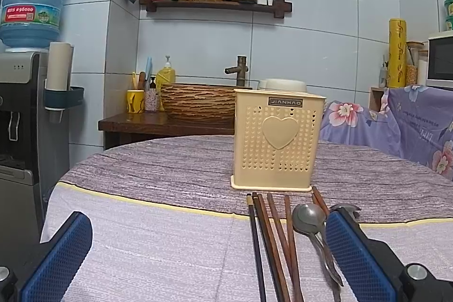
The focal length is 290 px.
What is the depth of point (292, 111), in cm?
42.7
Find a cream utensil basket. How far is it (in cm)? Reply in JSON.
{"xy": [275, 124], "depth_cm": 43.2}
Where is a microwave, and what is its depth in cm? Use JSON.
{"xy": [451, 53], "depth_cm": 84.4}
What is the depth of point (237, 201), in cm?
40.9
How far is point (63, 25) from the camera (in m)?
1.07
